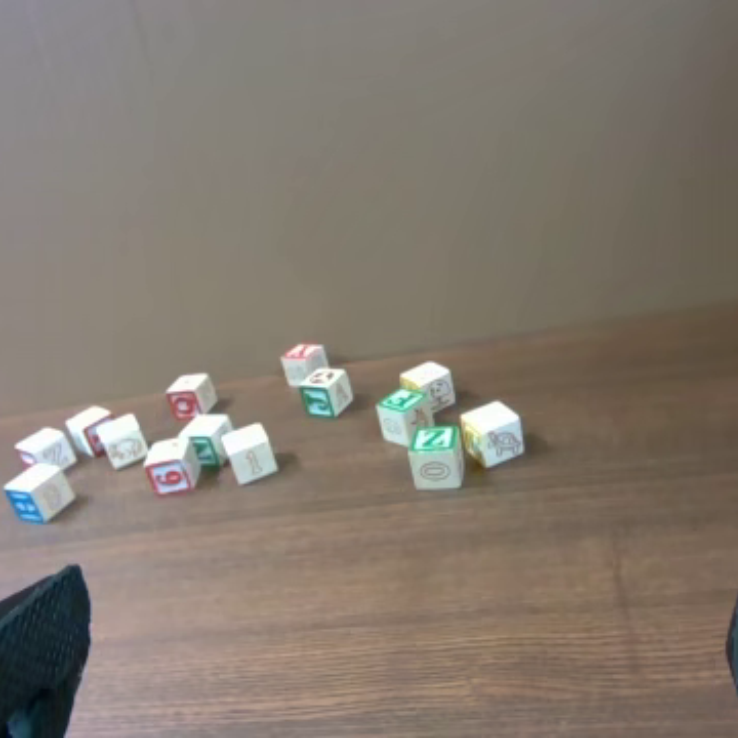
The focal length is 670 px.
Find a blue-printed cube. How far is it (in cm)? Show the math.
Location: (37, 490)
Edges: (25, 470), (55, 516)
Span in pixels = √((55 - 25)² + (516 - 470)²) = 55 px
True span ≈ 4.1 cm
Depth = focal length · true span / span in pixels = 670 · 4.1 / 55 = 49.9 cm
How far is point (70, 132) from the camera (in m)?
0.561
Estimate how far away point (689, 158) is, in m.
0.551
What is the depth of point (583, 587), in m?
0.337
